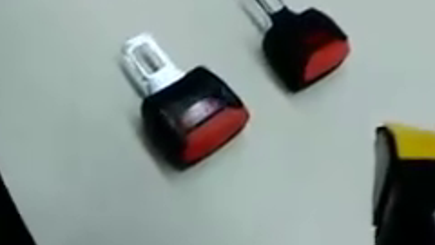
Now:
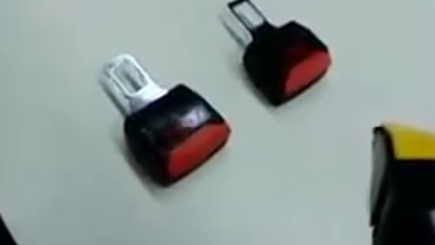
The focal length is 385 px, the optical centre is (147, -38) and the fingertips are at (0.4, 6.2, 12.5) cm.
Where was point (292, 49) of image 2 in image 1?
[312, 37]
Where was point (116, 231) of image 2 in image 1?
[130, 216]
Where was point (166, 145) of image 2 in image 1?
[184, 128]
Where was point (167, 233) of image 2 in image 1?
[181, 220]
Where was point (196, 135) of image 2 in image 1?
[214, 119]
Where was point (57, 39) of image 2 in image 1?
[74, 16]
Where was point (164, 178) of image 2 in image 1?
[179, 163]
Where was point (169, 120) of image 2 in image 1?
[188, 103]
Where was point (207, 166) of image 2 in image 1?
[224, 151]
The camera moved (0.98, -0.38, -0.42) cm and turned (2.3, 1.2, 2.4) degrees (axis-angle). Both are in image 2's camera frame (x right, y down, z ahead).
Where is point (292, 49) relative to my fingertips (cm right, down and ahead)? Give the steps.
In image 1: (312, 37)
Lens distortion: too large to triangulate
Depth ≈ 23.5 cm
Right of the camera ≈ 9.5 cm
Down from the camera ≈ 5.7 cm
From the fingertips = (right, down, depth) − fingertips = (9.5, 5.7, 23.5) − (0.4, 6.2, 12.5) = (9.1, -0.5, 11.0) cm
Would the fingertips close on that exact spot? no
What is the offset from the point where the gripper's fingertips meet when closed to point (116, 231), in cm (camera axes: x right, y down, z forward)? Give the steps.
In image 1: (130, 216)
Lens distortion: too large to triangulate
Depth ≈ 17.8 cm
Right of the camera ≈ -1.7 cm
Down from the camera ≈ 15.2 cm
From the fingertips = (right, down, depth) − fingertips = (-1.7, 15.2, 17.8) − (0.4, 6.2, 12.5) = (-2.1, 9.0, 5.3) cm
Would the fingertips close on that exact spot? no
